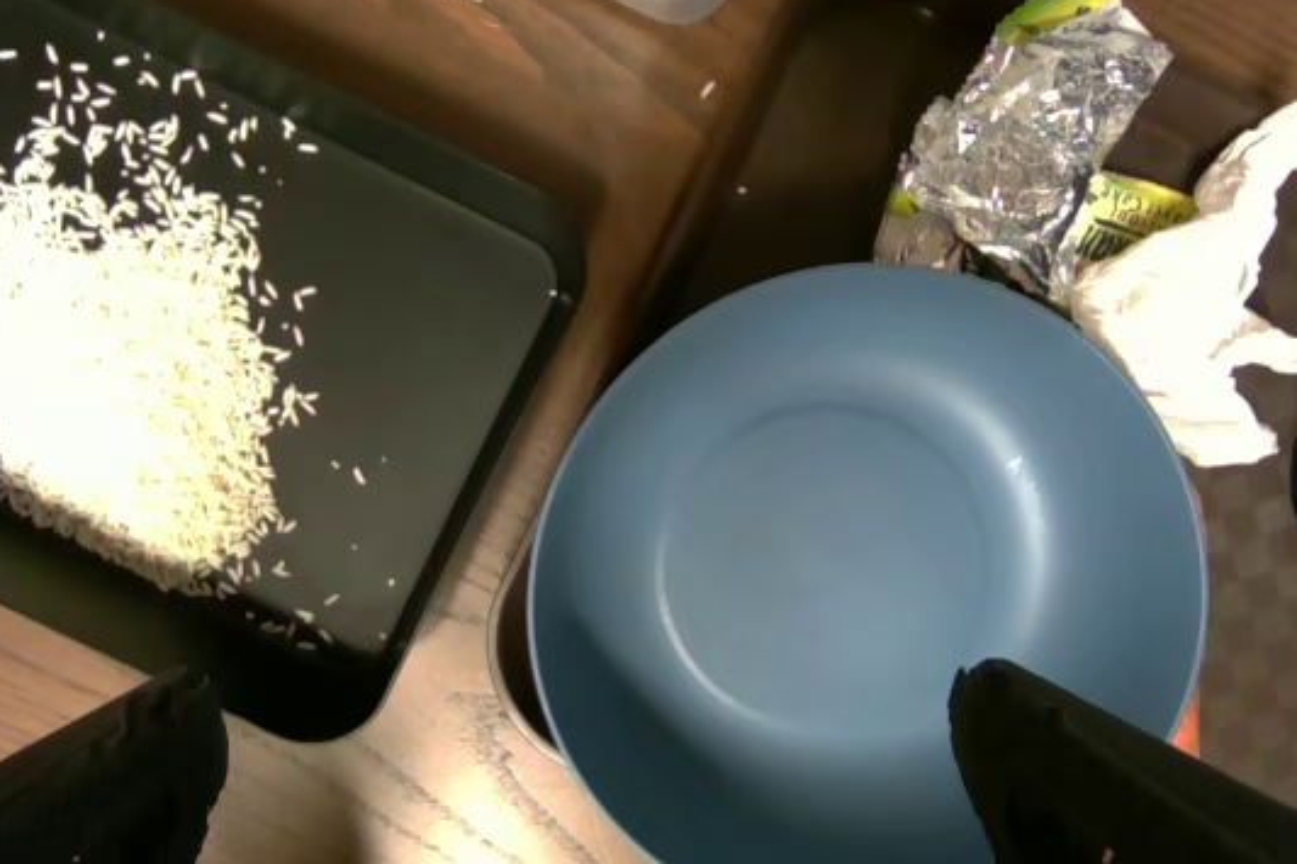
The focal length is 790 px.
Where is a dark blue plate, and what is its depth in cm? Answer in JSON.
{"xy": [872, 497], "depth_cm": 27.7}
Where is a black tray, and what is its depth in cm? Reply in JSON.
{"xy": [434, 247], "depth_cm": 27.1}
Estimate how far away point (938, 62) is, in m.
0.27
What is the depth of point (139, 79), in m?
0.27
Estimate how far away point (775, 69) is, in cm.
27.0
